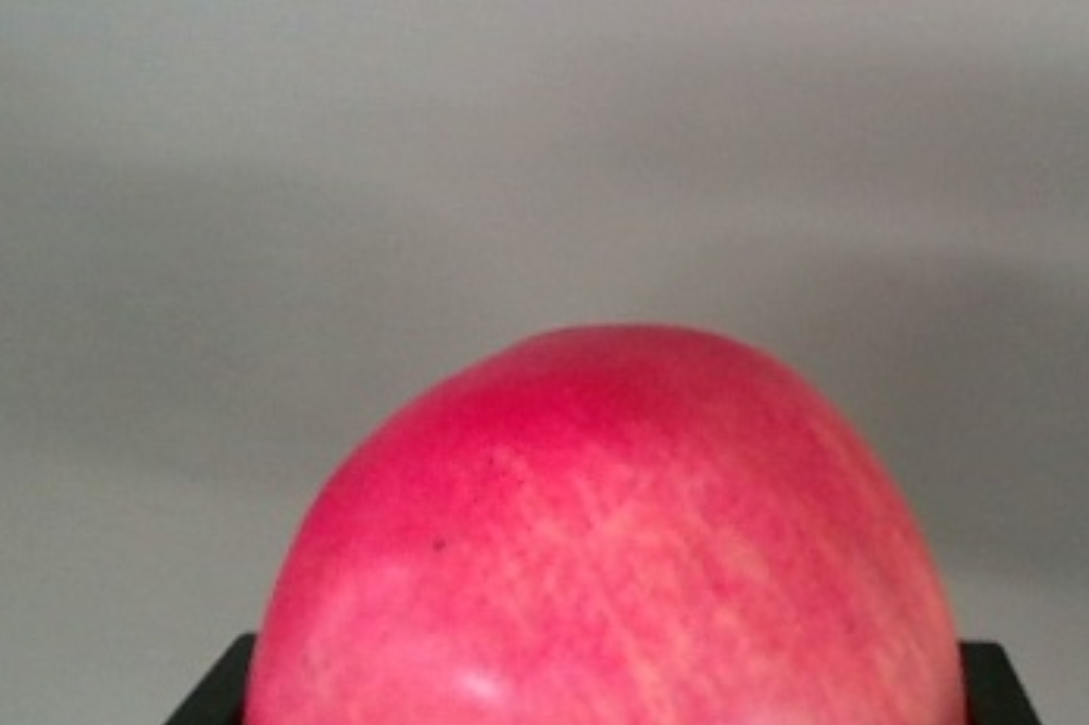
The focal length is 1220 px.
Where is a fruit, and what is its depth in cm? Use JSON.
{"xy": [610, 717], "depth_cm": 10.9}
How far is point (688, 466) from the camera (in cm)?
12.2
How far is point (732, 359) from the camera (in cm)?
13.9
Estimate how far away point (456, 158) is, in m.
0.288
